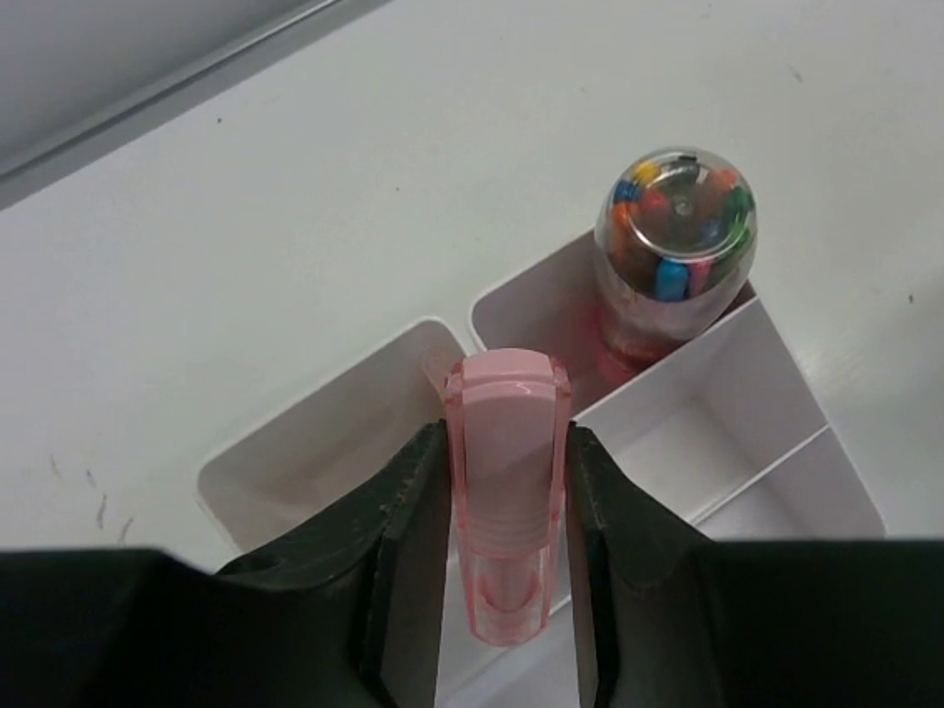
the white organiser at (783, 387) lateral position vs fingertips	Right: 102 millimeters
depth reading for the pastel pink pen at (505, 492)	142 millimeters
